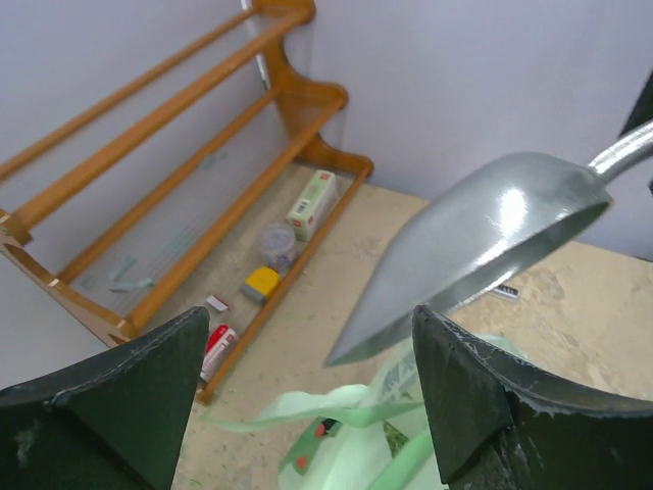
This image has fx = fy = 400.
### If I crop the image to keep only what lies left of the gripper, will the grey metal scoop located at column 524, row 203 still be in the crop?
no

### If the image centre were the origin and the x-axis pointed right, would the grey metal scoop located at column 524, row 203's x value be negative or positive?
positive

